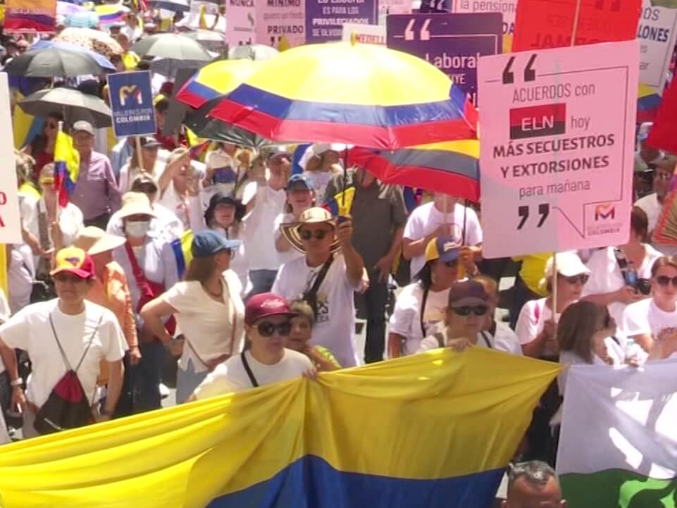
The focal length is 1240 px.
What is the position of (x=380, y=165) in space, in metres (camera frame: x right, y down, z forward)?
(0.25, -0.52, 7.38)

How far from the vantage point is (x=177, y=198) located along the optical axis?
958 cm

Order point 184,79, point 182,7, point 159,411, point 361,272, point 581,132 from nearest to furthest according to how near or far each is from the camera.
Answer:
point 159,411 < point 581,132 < point 361,272 < point 184,79 < point 182,7

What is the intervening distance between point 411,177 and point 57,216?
2638 mm

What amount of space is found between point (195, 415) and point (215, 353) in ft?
4.57

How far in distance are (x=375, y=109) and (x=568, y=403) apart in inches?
67.5

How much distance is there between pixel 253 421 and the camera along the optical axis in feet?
16.3

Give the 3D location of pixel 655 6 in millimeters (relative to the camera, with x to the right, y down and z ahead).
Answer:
(2534, -1976, 10104)

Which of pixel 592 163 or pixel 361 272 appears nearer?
pixel 592 163

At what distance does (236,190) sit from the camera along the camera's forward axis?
979 centimetres

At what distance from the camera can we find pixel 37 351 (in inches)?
229

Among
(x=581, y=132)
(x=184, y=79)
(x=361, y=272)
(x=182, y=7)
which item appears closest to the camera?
(x=581, y=132)

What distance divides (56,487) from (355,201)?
14.7 ft

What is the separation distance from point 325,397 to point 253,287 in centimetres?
304

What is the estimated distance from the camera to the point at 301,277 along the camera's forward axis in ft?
21.9

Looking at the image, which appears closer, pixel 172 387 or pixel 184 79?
pixel 172 387

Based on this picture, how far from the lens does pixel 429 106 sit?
20.6 ft

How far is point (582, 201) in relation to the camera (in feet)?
18.9

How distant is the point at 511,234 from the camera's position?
19.0 ft

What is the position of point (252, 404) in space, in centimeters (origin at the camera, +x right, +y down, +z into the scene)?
(-34, 60, 495)

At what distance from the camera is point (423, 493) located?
208 inches

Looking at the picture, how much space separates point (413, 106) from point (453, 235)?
6.88 ft

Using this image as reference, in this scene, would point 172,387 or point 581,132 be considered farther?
point 172,387
